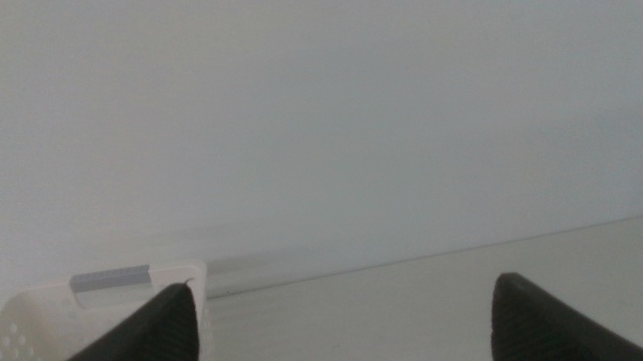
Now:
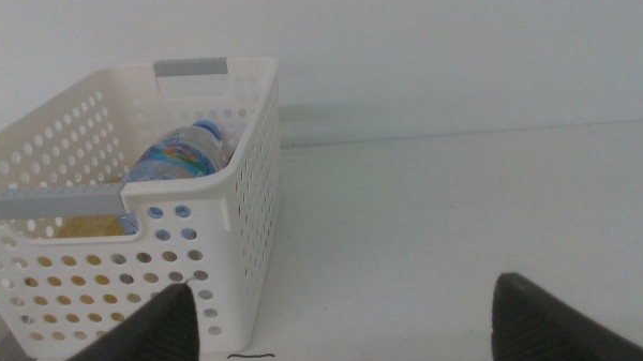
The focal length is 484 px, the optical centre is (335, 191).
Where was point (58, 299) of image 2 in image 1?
out of view
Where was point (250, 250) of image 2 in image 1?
out of view
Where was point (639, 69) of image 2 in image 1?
[550, 194]
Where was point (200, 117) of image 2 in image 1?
hidden
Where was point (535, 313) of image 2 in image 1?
on the gripper
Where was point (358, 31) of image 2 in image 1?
[283, 192]
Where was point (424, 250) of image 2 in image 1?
out of view
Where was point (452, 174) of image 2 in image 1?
[387, 327]
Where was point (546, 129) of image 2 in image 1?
[470, 251]
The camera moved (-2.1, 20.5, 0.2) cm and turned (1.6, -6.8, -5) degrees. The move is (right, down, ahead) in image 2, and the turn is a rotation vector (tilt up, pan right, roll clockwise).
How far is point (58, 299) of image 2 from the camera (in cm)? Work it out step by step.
Match in image 1: out of view, so can't triangulate
Depth by eye ≈ 30.5 cm
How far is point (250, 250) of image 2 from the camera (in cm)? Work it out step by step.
Match in image 1: out of view, so can't triangulate
Depth by eye ≈ 34.0 cm
